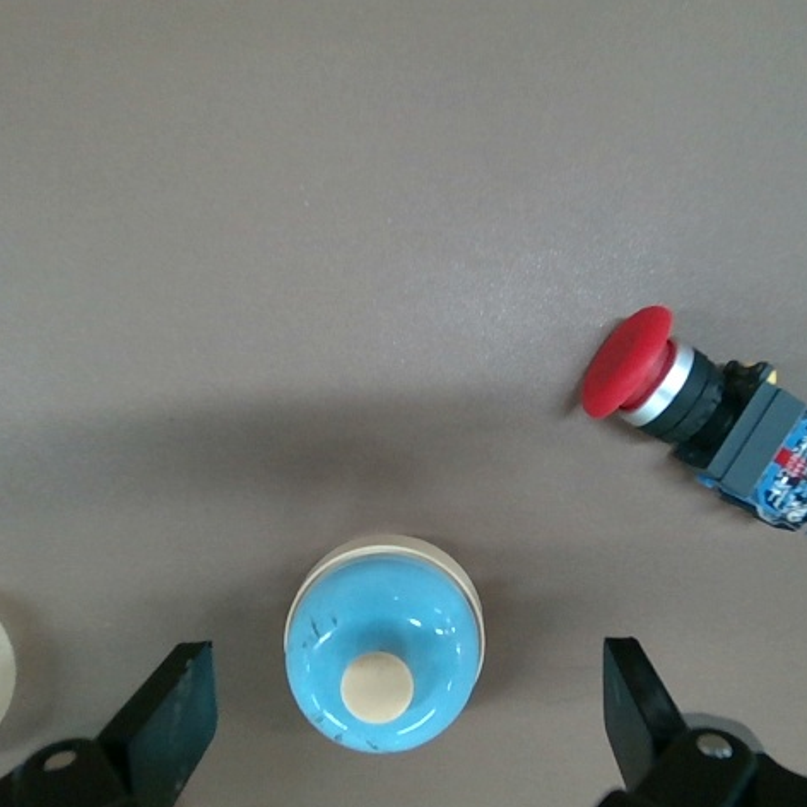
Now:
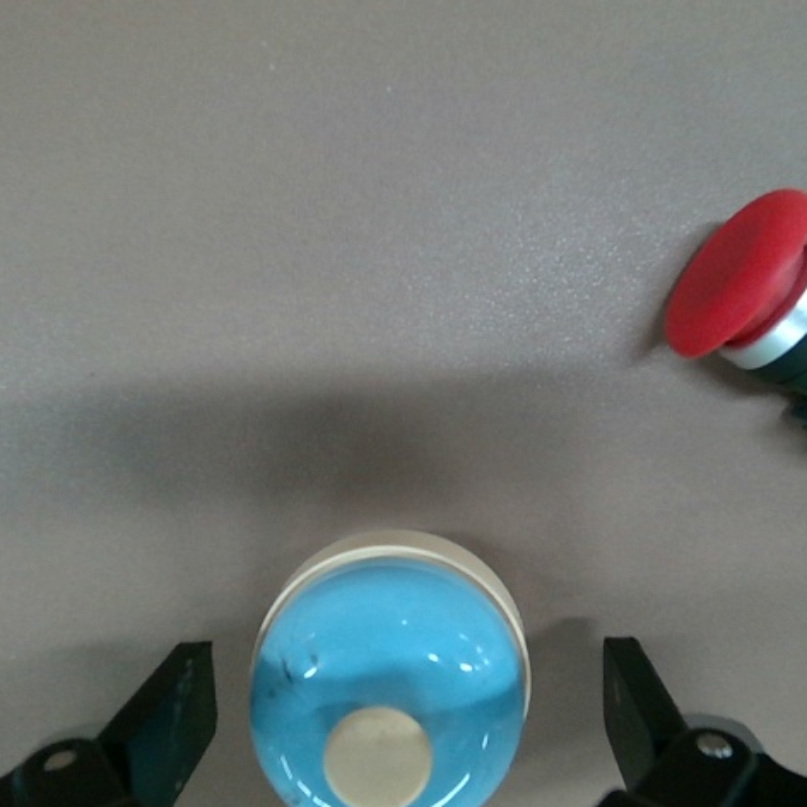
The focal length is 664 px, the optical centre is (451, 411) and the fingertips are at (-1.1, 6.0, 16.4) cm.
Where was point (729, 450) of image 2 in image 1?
[630, 480]
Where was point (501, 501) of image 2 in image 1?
[466, 514]
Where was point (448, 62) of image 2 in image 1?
[433, 202]
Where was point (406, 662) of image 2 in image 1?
[397, 624]
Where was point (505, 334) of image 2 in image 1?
[470, 394]
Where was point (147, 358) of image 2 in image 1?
[209, 390]
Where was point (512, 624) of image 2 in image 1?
[472, 603]
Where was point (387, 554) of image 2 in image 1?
[384, 551]
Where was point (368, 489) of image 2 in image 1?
[371, 504]
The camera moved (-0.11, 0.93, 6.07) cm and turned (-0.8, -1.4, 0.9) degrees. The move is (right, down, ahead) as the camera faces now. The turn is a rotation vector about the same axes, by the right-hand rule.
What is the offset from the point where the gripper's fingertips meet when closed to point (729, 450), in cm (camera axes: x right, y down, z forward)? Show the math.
Same point in image 1: (630, 480)
Lens distortion: small
Corrected for the turn = (630, 480) rotated by (0.8, 1.4, -0.9) degrees = (648, 468)
Disparity in x = 648 - 729 = -81 px
Pixels from centre = 648 - 451 = 197 px
Depth = (focal length * move right - pixels from centre * move ahead) / disparity = (664 * (-0.11) - 197 * 6.07) / (-81) = (-73.04 - 1195.79) / (-81) = -1268.83 / (-81) = 15.7 cm
Right of the camera = (x - centre x) * depth / focal length = (729 - 451) * 15.7 / 664 = 6.6 cm
Down from the camera = (y - centre y) * depth / focal length = (450 - 411) * 15.7 / 664 = 0.9 cm
From the fingertips = (right, down, depth) - fingertips = (6.6, 0.9, 15.7) - (-1.1, 6.0, 16.4) = (7.7, -5.1, -0.7) cm
Between the fingers? no
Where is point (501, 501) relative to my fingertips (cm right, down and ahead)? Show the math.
Same point in image 1: (466, 514)
Lens distortion: small
Corrected for the turn = (466, 514) rotated by (0.8, 1.4, -0.9) degrees = (484, 504)
Disparity in x = 484 - 501 = -17 px
Pixels from centre = 484 - 451 = 33 px
Depth = (focal length * move right - pixels from centre * move ahead) / disparity = (664 * (-0.11) - 33 * 6.07) / (-17) = (-73.04 - 200.31) / (-17) = -273.35 / (-17) = 16.1 cm
Right of the camera = (x - centre x) * depth / focal length = (501 - 451) * 16.1 / 664 = 1.2 cm
Down from the camera = (y - centre y) * depth / focal length = (501 - 411) * 16.1 / 664 = 2.2 cm
From the fingertips = (right, down, depth) - fingertips = (1.2, 2.2, 16.1) - (-1.1, 6.0, 16.4) = (2.3, -3.8, -0.3) cm
Between the fingers? no
